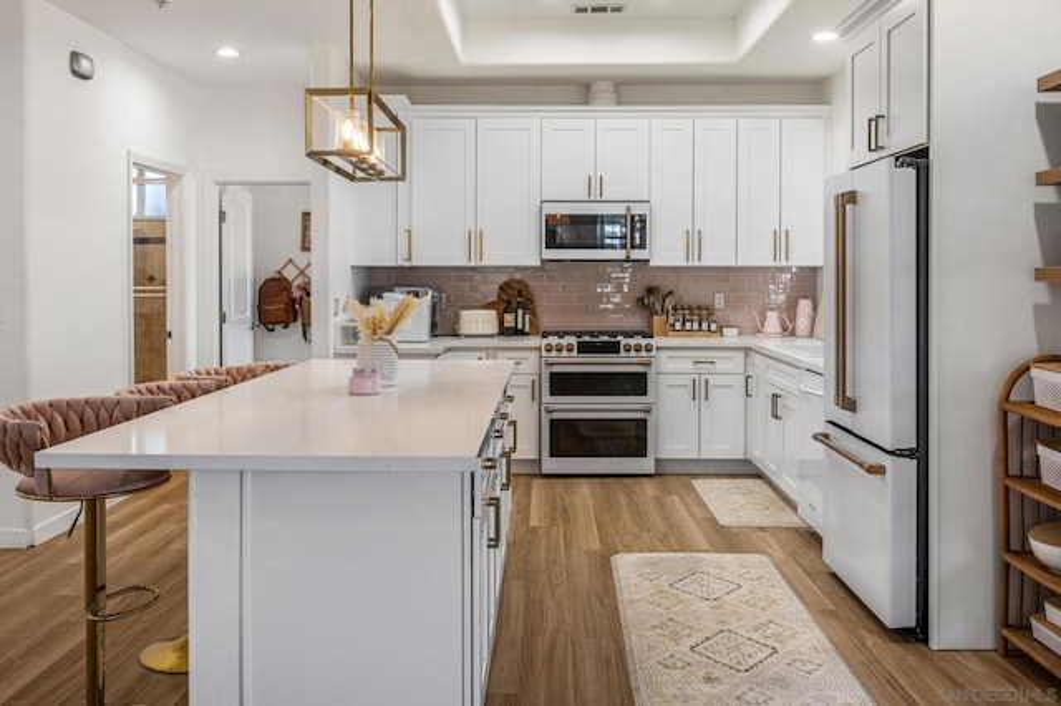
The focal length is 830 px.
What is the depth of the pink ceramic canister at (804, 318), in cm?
590.0
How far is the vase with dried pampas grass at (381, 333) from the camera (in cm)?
304.9
